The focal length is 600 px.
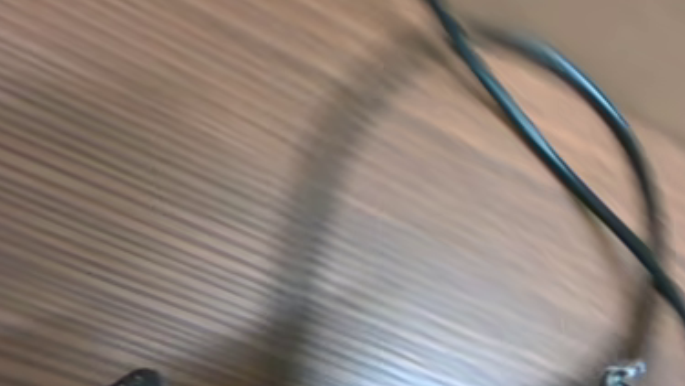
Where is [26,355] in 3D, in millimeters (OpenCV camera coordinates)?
(-75, 39, 147)

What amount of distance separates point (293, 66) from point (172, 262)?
0.072 meters

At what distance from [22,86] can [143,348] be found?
0.077 metres

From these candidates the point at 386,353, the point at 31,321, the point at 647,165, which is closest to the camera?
the point at 31,321

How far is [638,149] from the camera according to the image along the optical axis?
0.223 meters

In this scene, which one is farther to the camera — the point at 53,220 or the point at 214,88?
the point at 214,88

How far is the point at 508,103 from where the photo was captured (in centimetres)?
21.0

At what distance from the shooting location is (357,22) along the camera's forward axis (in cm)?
20.3

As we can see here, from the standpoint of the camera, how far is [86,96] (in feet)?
0.556

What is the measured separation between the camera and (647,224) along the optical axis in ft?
0.703

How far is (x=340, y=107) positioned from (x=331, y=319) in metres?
0.067

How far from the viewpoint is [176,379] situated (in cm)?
15.4

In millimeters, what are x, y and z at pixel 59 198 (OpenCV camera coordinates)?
(-73, 1, 160)

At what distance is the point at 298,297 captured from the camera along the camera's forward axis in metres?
0.169

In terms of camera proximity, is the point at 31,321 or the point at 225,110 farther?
the point at 225,110

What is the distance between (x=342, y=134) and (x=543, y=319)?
0.291 feet

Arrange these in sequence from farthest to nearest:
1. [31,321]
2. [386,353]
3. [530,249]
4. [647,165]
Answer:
[647,165], [530,249], [386,353], [31,321]

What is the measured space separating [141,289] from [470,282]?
9.7 centimetres

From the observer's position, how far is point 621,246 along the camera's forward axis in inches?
8.18

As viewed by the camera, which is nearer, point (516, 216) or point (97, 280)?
point (97, 280)

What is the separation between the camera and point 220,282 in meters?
0.164

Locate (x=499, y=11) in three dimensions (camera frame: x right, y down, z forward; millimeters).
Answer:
(59, -68, 218)

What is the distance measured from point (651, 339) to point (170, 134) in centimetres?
17.3
